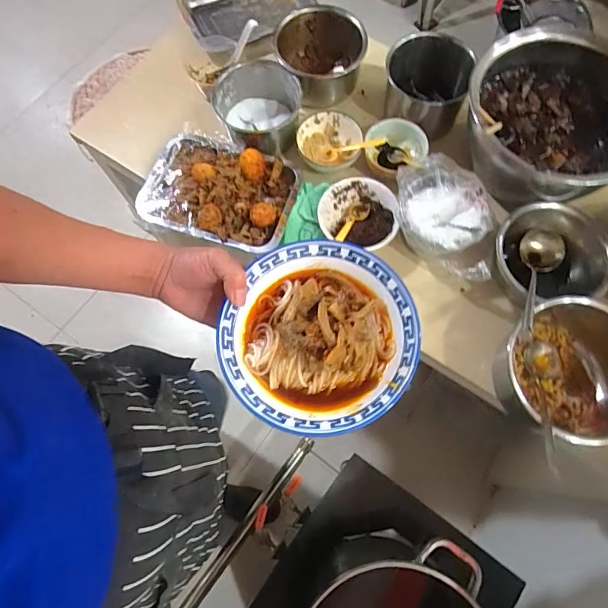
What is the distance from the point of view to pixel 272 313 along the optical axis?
1.497 feet

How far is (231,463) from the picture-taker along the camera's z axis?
1.350 metres

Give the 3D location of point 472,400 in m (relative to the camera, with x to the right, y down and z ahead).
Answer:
(0.503, 0.289, 1.248)

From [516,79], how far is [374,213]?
33.8 cm

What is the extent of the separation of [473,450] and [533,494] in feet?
0.819

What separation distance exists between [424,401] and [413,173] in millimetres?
812

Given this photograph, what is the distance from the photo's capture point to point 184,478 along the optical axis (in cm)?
46.5

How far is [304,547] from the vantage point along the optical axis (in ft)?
3.125

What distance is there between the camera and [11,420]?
0.300 m

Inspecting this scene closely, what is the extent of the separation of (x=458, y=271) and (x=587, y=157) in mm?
288

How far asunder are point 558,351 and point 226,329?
0.533 m

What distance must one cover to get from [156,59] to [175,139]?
0.757 ft

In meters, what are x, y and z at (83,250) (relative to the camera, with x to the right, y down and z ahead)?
(-0.208, -0.050, 0.422)

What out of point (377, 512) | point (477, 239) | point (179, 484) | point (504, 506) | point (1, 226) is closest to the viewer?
point (1, 226)

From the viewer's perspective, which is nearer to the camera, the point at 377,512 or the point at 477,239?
the point at 477,239

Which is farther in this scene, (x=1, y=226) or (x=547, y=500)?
(x=547, y=500)

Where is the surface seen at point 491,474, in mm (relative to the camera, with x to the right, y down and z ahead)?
(581, 529, 1284)

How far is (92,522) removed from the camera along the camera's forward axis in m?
0.345

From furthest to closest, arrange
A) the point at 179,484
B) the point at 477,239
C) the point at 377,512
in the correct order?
the point at 377,512
the point at 477,239
the point at 179,484

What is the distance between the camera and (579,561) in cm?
78.6

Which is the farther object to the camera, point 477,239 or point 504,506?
point 504,506

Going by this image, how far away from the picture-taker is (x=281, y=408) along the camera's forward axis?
41.5cm

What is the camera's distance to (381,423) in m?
1.367
